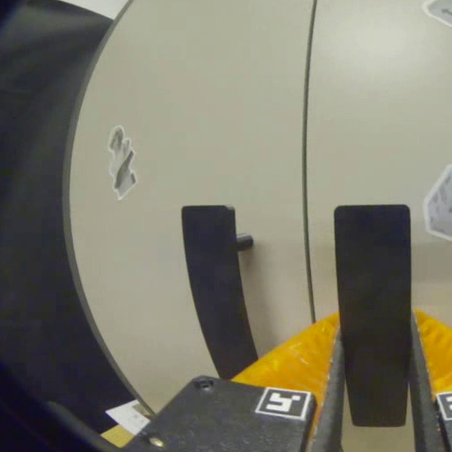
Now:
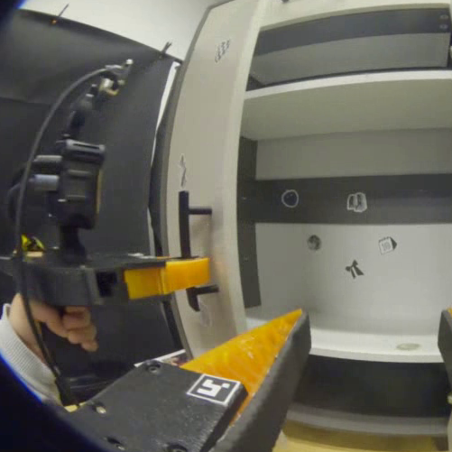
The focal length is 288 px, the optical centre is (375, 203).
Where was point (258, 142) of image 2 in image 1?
hidden
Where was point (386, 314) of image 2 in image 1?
hidden
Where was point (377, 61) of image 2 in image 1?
hidden
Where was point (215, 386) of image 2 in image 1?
on the gripper
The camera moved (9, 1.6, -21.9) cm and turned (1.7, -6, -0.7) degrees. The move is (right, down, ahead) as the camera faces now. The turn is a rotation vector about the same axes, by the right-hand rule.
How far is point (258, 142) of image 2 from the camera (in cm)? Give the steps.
Match in image 1: hidden, so can't triangulate
Estimated depth ≈ 72.4 cm
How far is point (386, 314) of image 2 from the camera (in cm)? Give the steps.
Match in image 1: hidden, so can't triangulate
Estimated depth ≈ 67.3 cm
